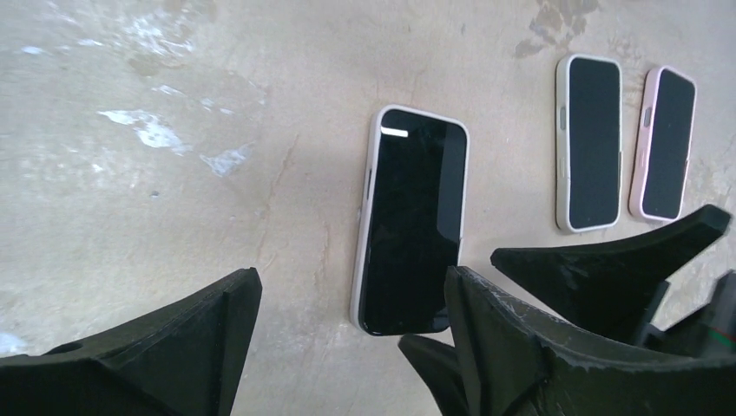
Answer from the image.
Input: Which of the two, the white phone case at [374, 143] or the black phone at [588, 74], is closer to the fingers of the gripper?
Output: the white phone case
